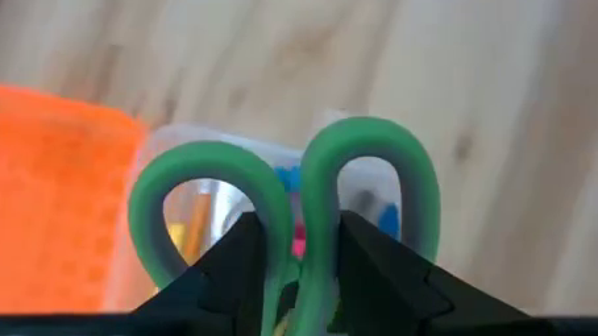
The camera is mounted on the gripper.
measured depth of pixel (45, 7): 9.7 inches
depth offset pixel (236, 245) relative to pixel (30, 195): -6.1 inches
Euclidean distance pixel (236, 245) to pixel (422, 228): 2.0 inches
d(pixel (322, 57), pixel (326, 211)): 5.6 inches
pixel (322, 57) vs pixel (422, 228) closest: Pixel (422, 228)
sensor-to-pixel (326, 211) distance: 3.9 inches
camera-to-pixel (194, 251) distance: 8.5 inches
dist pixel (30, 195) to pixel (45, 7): 4.5 inches
